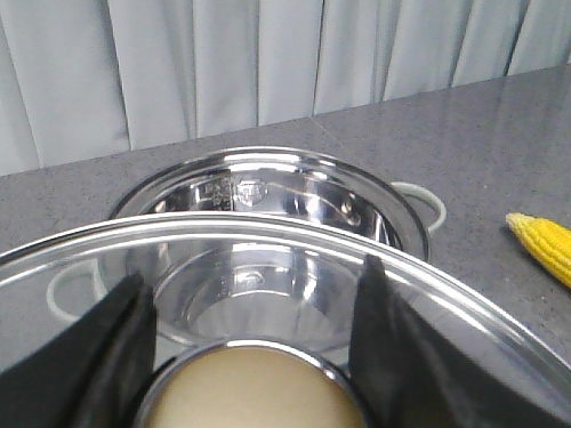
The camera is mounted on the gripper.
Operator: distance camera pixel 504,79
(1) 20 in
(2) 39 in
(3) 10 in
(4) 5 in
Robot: (2) 39 in
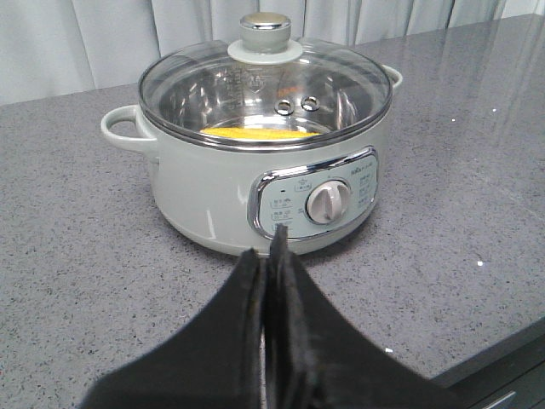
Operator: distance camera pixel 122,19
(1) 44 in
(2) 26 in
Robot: (2) 26 in
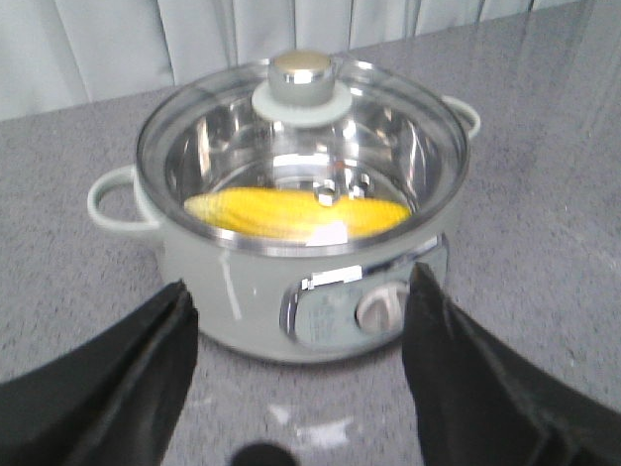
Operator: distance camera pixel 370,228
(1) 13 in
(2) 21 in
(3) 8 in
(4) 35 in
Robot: (1) 13 in
